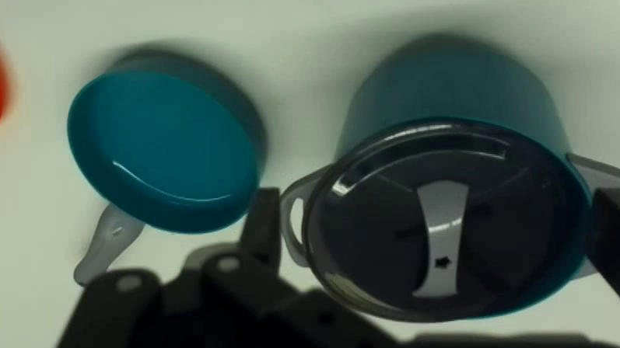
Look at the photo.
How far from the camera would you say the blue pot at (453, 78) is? 23.6 centimetres
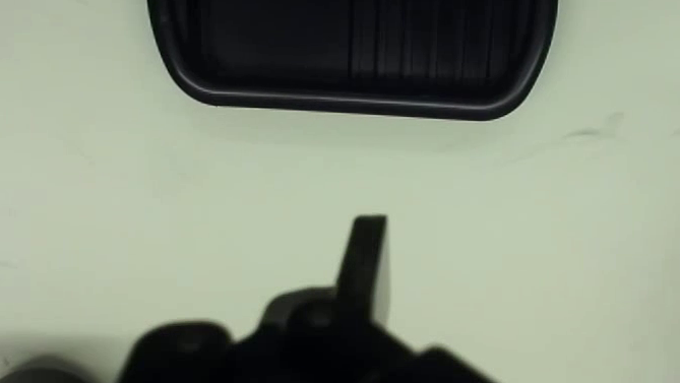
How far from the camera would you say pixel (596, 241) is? 51.3 centimetres
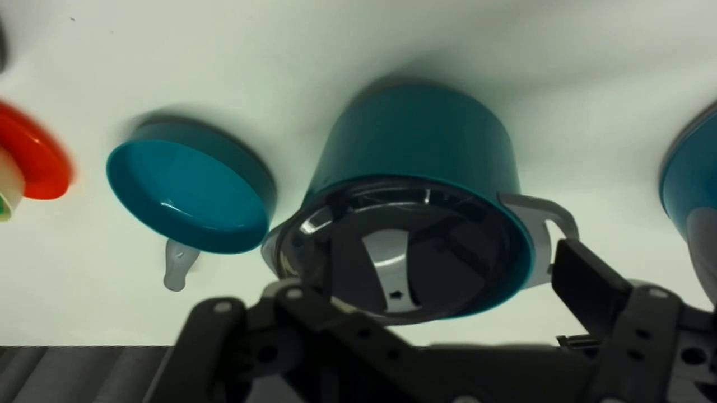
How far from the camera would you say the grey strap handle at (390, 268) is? 17.7 centimetres
